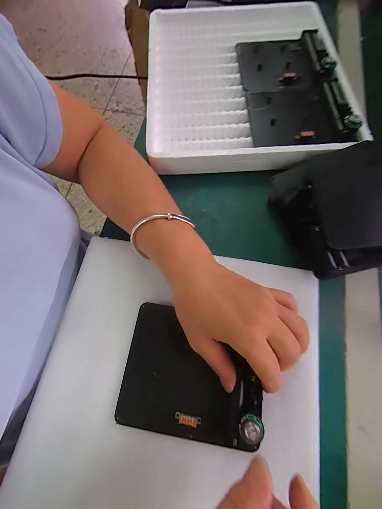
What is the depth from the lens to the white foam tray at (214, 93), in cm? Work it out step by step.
Opposite edges: (146, 137), (373, 137)
Physical size parallel to the image plane ≈ 36.2 cm
Size in pixels = 373 − 146 = 227 px
Focal length ≈ 210 px
Distance from the camera = focal length × physical size / size in pixels = 210 × 36.2 / 227 = 33.5 cm
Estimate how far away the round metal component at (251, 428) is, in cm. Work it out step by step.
Opposite edges: (251, 414), (251, 445)
Physical size parallel to the image plane ≈ 2.7 cm
Size in pixels = 445 − 414 = 31 px
Distance from the camera = focal length × physical size / size in pixels = 210 × 2.7 / 31 = 18.3 cm
